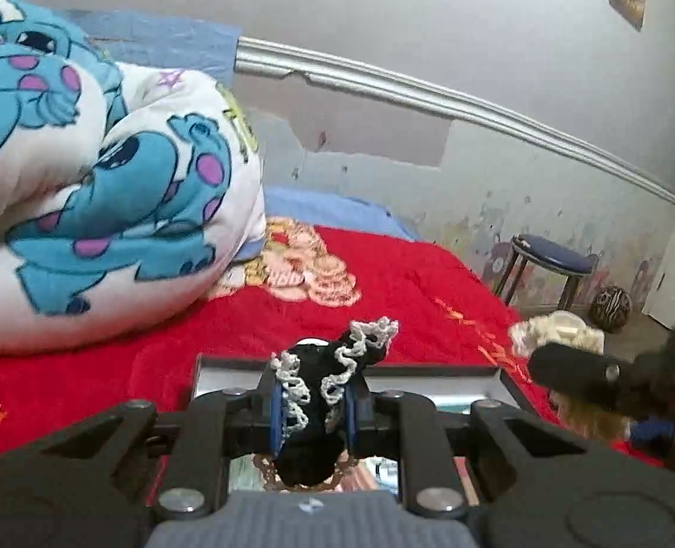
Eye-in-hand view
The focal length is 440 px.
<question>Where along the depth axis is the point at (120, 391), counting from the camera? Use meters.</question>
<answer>0.351 metres</answer>
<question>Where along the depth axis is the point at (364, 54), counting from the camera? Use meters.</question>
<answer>1.187 metres</answer>
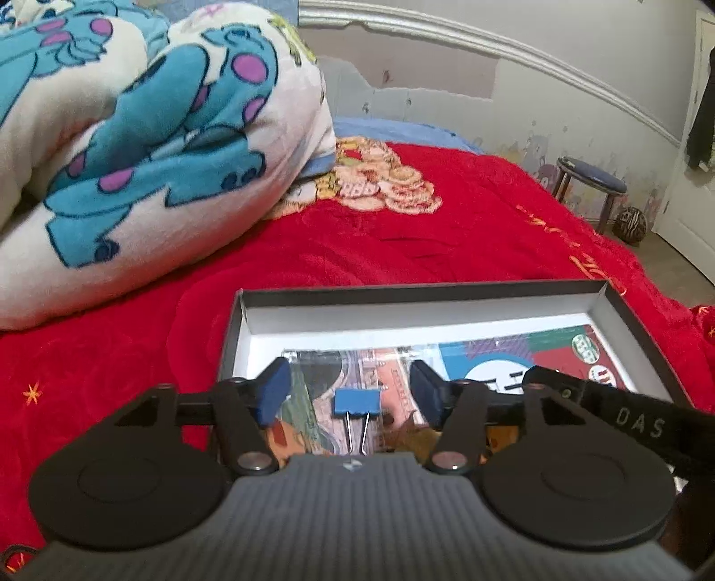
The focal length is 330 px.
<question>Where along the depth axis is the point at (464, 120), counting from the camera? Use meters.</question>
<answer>1.082 metres</answer>
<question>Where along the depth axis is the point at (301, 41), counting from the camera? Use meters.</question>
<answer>0.332 metres</answer>
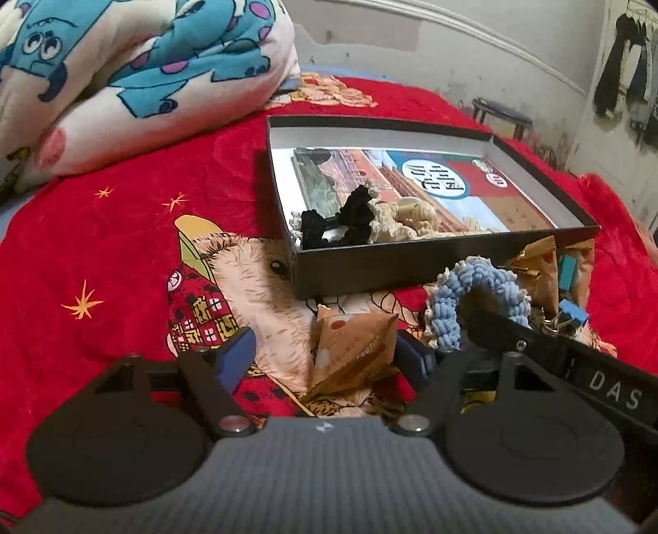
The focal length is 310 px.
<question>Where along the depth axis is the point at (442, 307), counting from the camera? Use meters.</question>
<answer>0.167 metres</answer>
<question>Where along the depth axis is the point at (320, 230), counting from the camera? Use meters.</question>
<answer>0.184 metres</answer>
